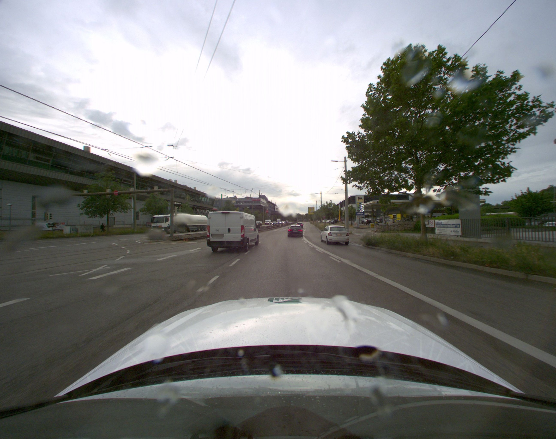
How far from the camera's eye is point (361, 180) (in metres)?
13.2

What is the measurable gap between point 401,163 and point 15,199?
2202 inches

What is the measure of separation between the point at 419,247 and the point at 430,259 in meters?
2.03

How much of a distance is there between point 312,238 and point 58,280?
2074 cm

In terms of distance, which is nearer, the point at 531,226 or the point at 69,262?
the point at 69,262

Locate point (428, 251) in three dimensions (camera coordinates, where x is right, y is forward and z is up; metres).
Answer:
(7.12, 10.09, -1.59)

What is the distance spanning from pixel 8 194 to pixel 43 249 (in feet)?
110

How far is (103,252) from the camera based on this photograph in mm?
13224

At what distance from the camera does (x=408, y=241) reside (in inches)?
453

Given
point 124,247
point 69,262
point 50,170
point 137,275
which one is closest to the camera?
point 137,275

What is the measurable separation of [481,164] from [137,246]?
73.9 ft

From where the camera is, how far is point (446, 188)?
9415 millimetres

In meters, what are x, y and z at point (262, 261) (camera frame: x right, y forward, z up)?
(-0.86, 8.99, -1.83)

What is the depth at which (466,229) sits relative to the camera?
15.3m

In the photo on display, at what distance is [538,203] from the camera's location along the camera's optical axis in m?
43.1

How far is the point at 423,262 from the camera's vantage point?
878cm

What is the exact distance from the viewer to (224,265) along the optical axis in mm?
7966

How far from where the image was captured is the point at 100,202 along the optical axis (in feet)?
106

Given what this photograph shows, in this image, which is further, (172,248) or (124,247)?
(124,247)

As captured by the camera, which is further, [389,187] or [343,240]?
[343,240]

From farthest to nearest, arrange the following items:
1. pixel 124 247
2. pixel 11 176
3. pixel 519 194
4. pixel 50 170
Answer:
1. pixel 519 194
2. pixel 50 170
3. pixel 11 176
4. pixel 124 247

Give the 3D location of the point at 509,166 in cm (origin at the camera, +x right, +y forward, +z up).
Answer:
(1058, 969, 237)

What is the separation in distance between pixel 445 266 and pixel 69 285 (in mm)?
11787
